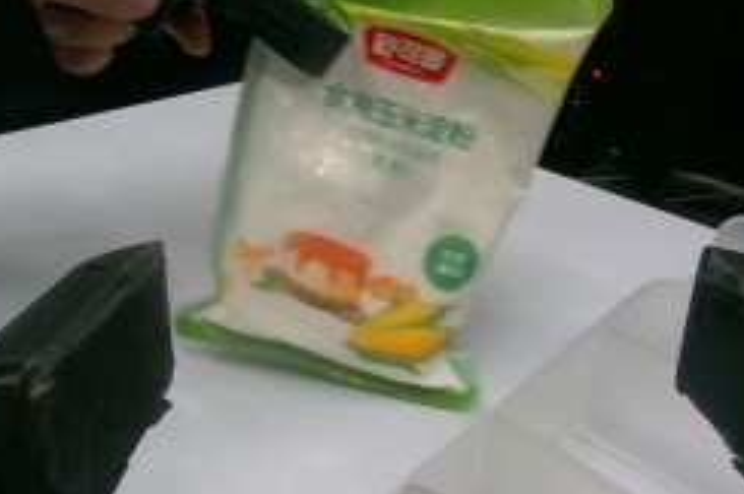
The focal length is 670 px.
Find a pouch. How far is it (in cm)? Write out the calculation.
Location: (400, 178)
Edges: (242, 107), (526, 190)
Apparent span = sqrt((526 - 242)**2 + (190 - 107)**2) = 296 px
Actual span ~ 13.0 cm
Depth = focal length * actual span / apparent span = 670 * 13.0 / 296 = 29.4 cm
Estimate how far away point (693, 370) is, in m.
0.094
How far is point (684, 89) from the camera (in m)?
1.895
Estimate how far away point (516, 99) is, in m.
0.276
